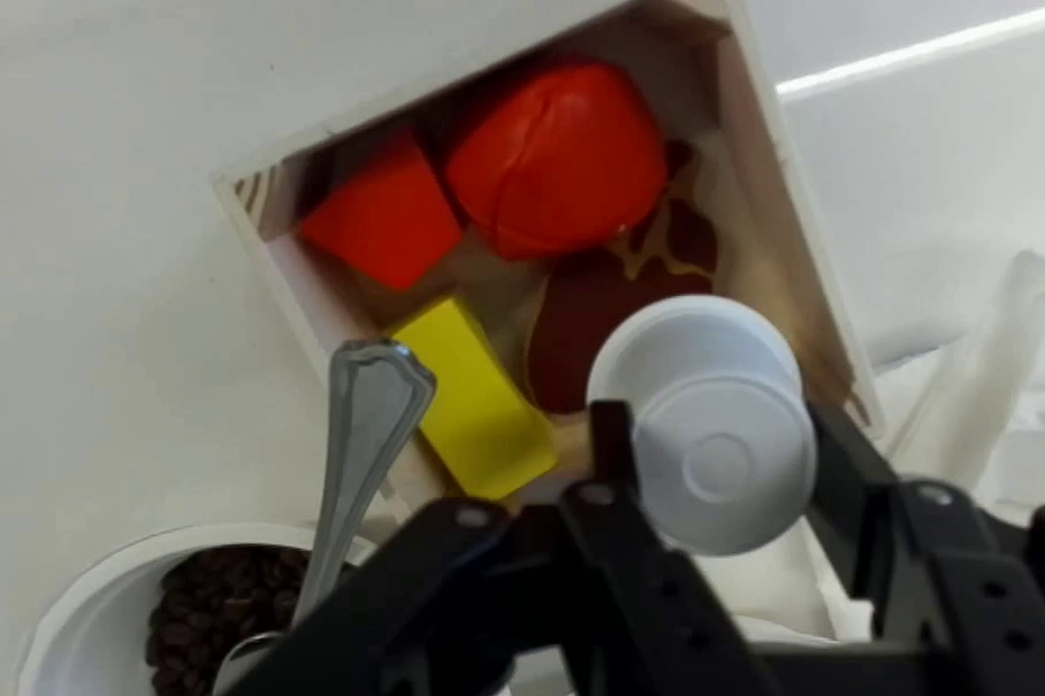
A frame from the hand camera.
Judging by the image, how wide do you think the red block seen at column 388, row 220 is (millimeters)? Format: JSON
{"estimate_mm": 34}
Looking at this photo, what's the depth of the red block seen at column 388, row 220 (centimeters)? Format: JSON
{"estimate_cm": 22.2}
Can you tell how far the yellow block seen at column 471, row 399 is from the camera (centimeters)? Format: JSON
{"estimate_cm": 24.8}
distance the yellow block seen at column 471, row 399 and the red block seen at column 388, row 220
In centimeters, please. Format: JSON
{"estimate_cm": 5.8}
